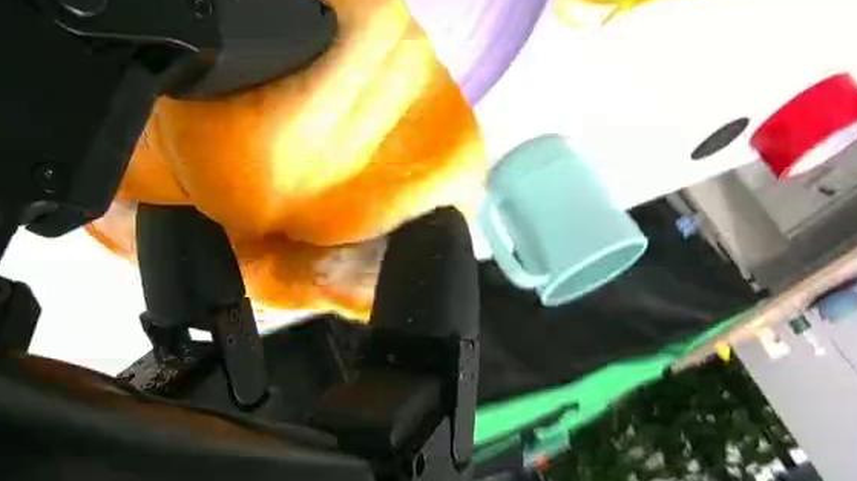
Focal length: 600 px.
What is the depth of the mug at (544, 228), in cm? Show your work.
Actual size ≈ 9.5 cm
Endpoints: (497, 265), (604, 183)
Apparent size = √((604 - 497)² + (265 - 183)²) = 135 px
Depth = focal length · actual size / apparent size = 600 · 9.5 / 135 = 42.2 cm
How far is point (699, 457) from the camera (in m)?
3.359
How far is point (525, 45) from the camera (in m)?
0.267
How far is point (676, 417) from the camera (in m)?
3.399
